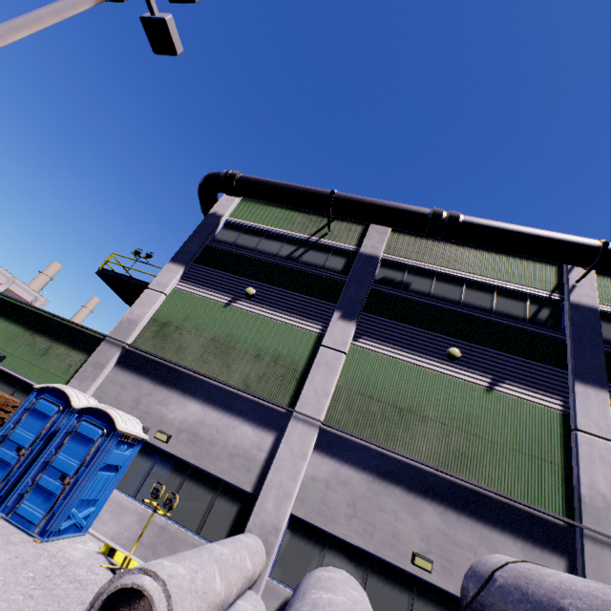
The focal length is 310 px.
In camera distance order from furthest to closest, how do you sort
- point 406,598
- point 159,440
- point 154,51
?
point 159,440 > point 406,598 > point 154,51

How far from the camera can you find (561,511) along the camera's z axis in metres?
8.12

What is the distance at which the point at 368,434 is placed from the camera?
9.50 meters

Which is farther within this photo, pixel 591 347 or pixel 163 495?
pixel 591 347

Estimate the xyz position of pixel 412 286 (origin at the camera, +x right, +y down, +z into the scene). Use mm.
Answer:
(4422, -766, 12578)

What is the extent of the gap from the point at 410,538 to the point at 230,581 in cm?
519

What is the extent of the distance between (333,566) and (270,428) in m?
3.88

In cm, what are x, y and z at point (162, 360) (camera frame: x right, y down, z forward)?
(-533, 205, 1140)

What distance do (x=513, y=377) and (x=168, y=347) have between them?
40.3 feet

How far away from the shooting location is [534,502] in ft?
27.1

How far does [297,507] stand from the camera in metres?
8.61

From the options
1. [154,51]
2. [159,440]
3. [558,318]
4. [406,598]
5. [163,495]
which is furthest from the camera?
[558,318]

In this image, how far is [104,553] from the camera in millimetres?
7781

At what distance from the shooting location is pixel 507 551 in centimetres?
777

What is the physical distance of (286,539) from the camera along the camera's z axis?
27.3 ft

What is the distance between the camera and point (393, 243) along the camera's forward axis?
13.8 metres

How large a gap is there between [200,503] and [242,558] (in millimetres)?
3529

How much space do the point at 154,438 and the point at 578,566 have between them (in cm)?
1203

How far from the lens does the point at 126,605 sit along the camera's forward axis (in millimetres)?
3877

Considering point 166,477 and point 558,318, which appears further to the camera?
point 558,318

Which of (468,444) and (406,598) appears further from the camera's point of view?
(468,444)

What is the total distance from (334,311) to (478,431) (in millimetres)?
6052

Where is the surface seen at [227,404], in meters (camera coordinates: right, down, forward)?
(-2.64, 3.35, 10.36)
